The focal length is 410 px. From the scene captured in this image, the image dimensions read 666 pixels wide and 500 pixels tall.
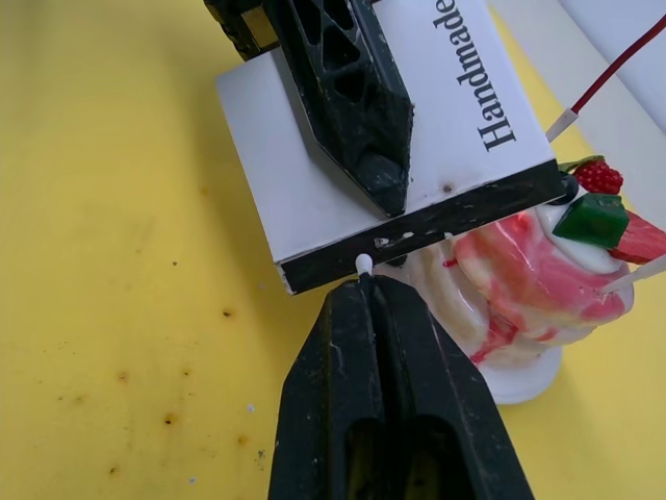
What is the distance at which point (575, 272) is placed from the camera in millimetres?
153

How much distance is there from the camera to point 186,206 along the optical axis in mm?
178

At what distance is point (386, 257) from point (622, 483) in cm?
19.0

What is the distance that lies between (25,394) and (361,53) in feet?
0.452

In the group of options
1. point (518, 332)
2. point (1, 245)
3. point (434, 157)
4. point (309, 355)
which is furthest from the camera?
point (518, 332)

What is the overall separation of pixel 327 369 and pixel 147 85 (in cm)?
20.0

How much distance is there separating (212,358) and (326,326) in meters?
0.088

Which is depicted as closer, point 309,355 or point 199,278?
point 309,355

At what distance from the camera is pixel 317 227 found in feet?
0.384

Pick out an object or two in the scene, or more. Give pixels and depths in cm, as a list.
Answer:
- match (364,264): 11.2 cm

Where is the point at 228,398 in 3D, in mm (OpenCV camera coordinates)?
(-37, 54, 144)

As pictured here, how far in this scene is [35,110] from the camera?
17.6cm

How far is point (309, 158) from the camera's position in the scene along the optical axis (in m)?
0.119

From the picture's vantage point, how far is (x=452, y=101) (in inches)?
4.44

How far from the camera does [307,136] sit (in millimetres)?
119

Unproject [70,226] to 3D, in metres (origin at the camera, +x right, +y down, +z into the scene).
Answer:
(-0.100, -0.007, 0.154)

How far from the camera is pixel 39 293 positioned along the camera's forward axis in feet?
0.449

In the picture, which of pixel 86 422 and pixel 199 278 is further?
pixel 199 278
